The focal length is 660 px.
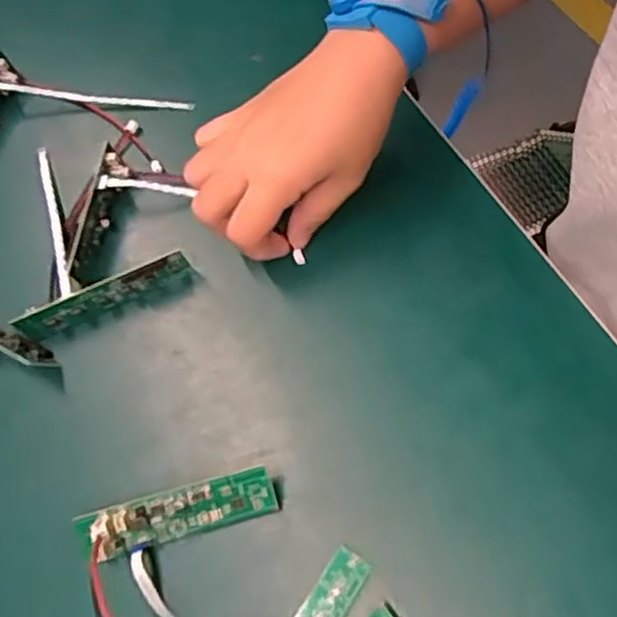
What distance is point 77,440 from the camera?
14.41 inches

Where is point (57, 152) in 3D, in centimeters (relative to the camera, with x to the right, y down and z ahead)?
(-14.4, -9.9, 44.0)

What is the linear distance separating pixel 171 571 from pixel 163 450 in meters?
0.051

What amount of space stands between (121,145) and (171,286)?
10.6 cm

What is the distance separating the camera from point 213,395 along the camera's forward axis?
0.357m

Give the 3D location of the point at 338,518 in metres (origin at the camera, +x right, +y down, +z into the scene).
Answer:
(0.018, 0.093, 0.325)

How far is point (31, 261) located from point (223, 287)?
0.122 m

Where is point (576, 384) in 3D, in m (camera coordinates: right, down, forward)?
(0.134, 0.039, 0.318)

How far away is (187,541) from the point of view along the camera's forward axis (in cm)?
34.0

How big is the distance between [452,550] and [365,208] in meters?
0.185

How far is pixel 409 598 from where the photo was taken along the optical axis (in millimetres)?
303

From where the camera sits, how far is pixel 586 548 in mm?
291

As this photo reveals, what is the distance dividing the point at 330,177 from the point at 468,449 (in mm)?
149

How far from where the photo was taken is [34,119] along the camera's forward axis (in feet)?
1.499

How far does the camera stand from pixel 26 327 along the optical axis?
0.379 m

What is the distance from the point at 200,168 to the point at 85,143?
114mm

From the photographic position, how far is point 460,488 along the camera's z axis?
317 millimetres

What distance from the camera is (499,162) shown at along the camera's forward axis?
982mm
